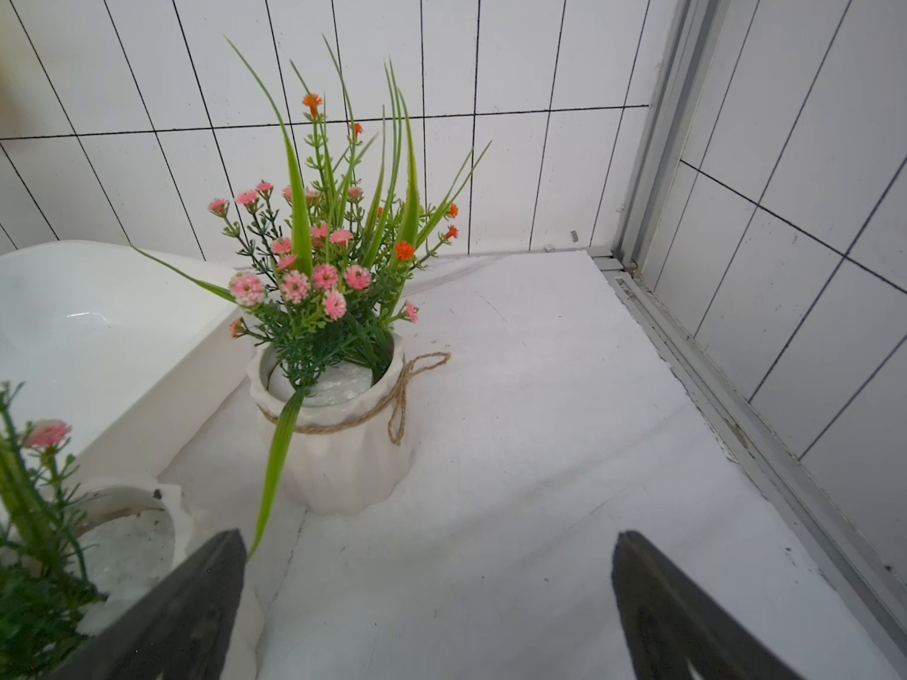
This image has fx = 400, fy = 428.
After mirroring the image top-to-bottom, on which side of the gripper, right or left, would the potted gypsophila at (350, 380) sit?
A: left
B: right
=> A
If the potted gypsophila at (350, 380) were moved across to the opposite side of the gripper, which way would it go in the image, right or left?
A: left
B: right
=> B
